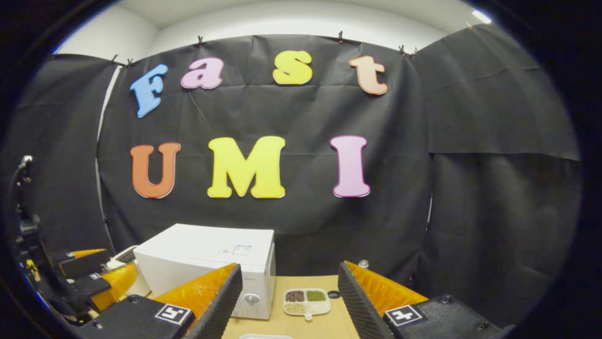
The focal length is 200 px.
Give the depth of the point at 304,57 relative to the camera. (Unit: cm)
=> 89.1 cm
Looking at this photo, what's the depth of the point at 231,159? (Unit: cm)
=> 87.6 cm
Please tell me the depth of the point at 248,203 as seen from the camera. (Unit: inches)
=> 34.0 in
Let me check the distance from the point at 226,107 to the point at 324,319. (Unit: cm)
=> 107.1 cm
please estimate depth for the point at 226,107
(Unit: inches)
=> 34.2 in
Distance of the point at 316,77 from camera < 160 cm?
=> Yes
